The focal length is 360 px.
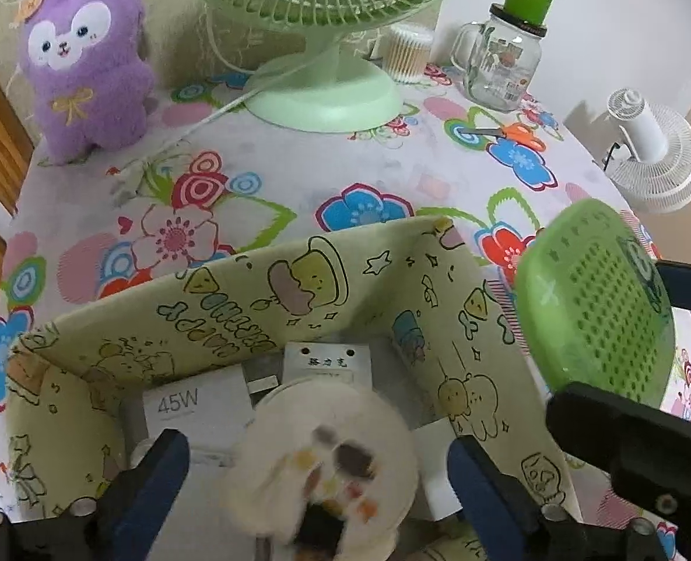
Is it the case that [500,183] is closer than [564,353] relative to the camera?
No

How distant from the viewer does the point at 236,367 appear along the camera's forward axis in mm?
165

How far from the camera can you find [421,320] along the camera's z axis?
0.568 ft

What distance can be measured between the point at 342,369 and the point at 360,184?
0.576ft

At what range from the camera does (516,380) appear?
12.0 cm

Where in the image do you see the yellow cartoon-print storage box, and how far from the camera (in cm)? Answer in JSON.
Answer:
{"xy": [254, 285], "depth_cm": 13.4}

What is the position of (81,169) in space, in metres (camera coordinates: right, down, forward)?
(-0.260, -0.126, 0.279)

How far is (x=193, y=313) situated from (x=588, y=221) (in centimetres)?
14.7

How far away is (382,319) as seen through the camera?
198 mm

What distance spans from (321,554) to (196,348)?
0.103 metres

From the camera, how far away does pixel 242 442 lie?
0.121 m

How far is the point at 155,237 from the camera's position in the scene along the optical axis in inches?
9.52

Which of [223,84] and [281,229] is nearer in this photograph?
[281,229]

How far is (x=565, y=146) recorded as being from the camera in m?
0.401

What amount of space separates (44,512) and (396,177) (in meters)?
0.322

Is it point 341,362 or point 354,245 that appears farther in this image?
point 341,362

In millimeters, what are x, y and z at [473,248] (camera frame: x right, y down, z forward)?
(101, -27, 271)

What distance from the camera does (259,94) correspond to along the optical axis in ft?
1.079
